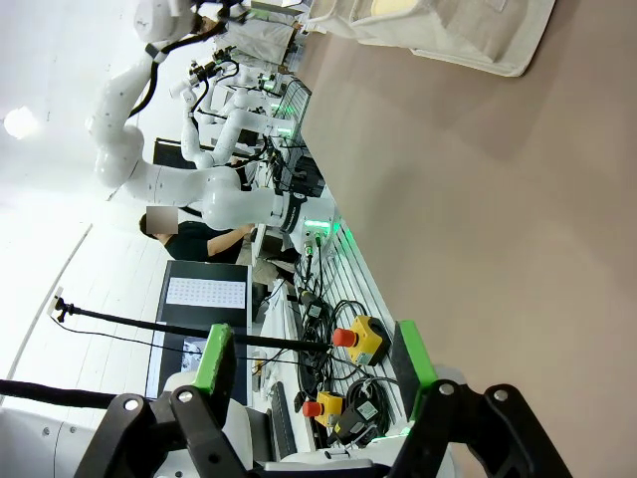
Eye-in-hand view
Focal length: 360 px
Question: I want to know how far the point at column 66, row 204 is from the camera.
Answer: 407.8 centimeters.

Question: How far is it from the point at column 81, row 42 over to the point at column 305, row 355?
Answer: 491.0 centimeters.

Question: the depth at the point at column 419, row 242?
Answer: 42.3 centimeters.

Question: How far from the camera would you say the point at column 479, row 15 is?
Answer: 24.9 centimeters.

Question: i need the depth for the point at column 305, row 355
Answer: 104.9 centimeters.

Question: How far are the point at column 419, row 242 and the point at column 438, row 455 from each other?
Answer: 36.6 centimeters.

